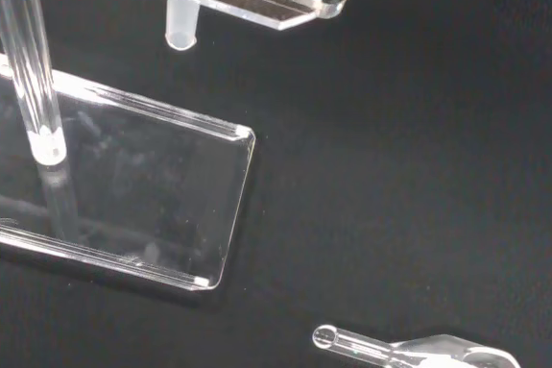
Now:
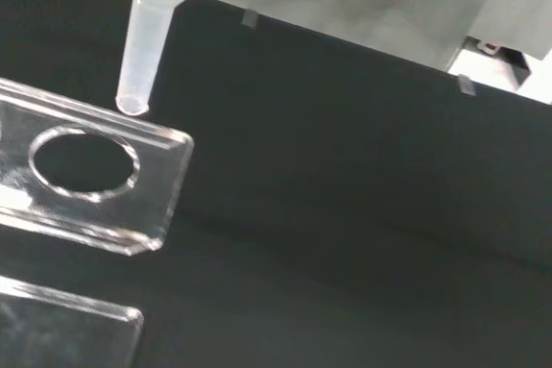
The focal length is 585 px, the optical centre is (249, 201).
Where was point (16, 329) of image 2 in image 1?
[101, 146]
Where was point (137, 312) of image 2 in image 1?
[249, 132]
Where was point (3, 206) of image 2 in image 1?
out of view
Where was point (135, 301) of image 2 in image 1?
[246, 117]
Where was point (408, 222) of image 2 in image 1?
out of view
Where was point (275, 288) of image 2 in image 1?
[426, 107]
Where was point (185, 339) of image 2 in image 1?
[311, 169]
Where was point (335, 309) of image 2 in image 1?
[506, 138]
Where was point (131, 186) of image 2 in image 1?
out of view
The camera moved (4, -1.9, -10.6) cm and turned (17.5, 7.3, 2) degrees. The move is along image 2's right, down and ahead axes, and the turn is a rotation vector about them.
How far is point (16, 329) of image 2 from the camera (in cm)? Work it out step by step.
Match in image 1: (101, 146)
Lens distortion: small
Without the rotation = (101, 146) rotated by (-17.5, -7.3, -2) degrees = (15, 335)
Disparity in y = 335 − 329 = 6 px, too small to triangulate
Estimated depth ≈ 39.6 cm
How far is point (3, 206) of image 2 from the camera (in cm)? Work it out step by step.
Match in image 1: out of view, so can't triangulate
Estimated depth ≈ 24.0 cm
